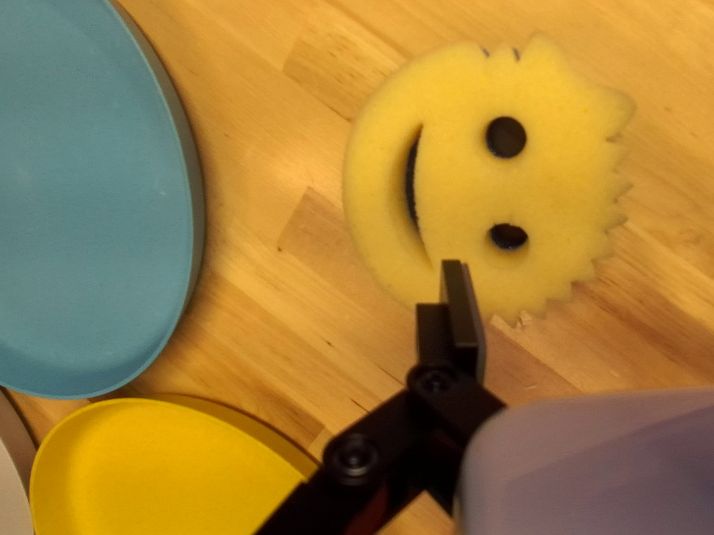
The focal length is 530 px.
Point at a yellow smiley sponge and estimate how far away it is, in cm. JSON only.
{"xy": [538, 187], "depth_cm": 17.8}
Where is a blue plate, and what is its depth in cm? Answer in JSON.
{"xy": [52, 198], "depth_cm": 29.1}
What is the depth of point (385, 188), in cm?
19.1
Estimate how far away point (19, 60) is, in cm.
26.9
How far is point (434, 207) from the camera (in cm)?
18.9
